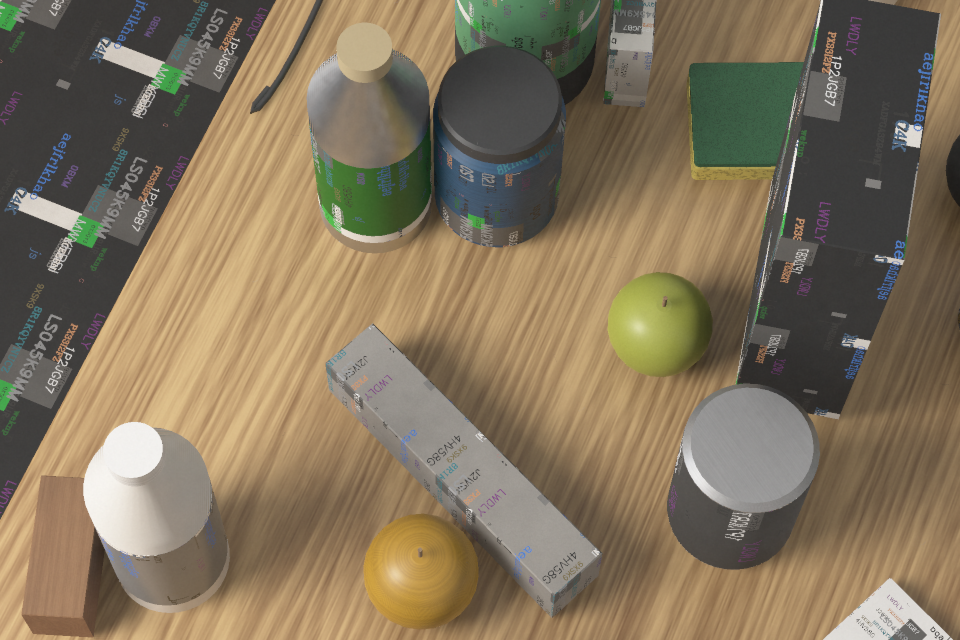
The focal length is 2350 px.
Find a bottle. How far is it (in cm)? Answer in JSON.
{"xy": [371, 142], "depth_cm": 129.9}
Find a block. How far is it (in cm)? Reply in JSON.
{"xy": [63, 562], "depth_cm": 130.3}
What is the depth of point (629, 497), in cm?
136.3
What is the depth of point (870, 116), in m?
1.209
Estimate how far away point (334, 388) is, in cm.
137.3
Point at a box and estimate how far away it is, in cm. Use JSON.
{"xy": [839, 201], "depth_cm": 119.0}
